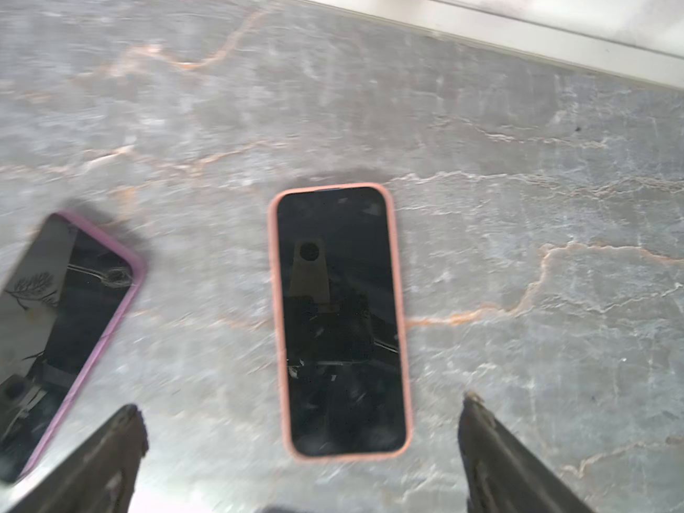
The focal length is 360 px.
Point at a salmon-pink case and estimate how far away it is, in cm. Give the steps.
Position in the image: (360, 185)
Opposite edges: (275, 328), (404, 318)
Apparent size = √((404 − 275)² + (328 − 318)²) = 129 px
Actual size ≈ 7.6 cm
Distance = focal length × actual size ÷ apparent size = 360 × 7.6 ÷ 129 = 21.2 cm
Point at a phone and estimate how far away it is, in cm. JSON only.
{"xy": [10, 388], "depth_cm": 21.3}
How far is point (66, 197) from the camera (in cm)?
22.9
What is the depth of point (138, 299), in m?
0.223
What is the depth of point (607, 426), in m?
0.212
